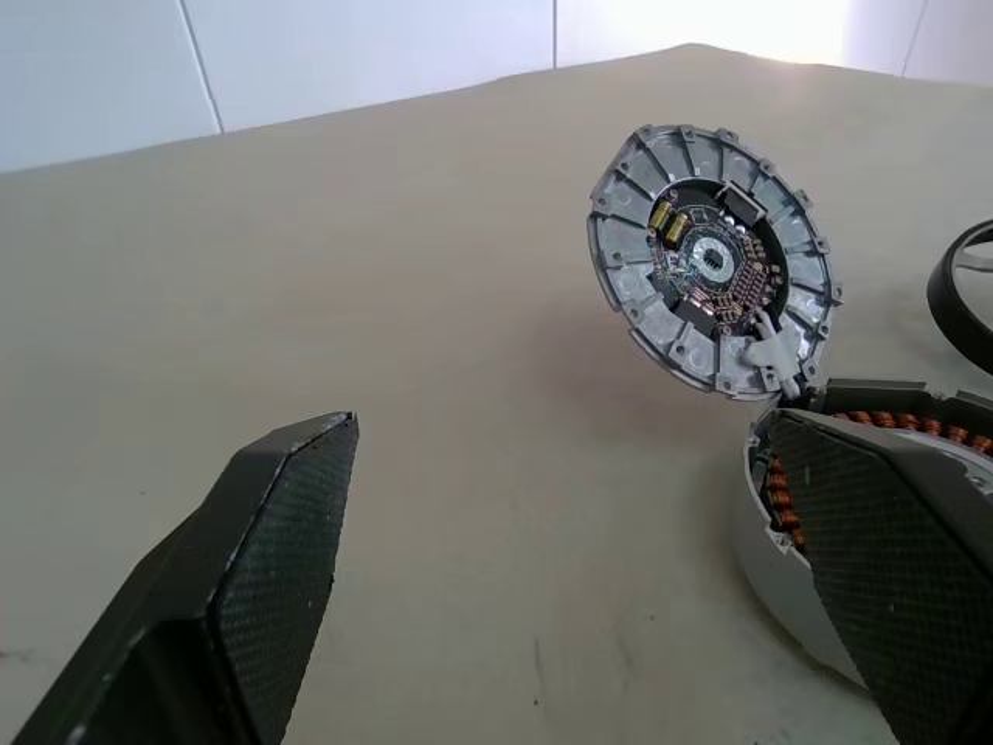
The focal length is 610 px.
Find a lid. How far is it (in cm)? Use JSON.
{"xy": [708, 249], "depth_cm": 17.4}
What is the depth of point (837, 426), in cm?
8.8
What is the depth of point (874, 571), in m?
0.07
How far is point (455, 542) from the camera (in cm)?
17.5
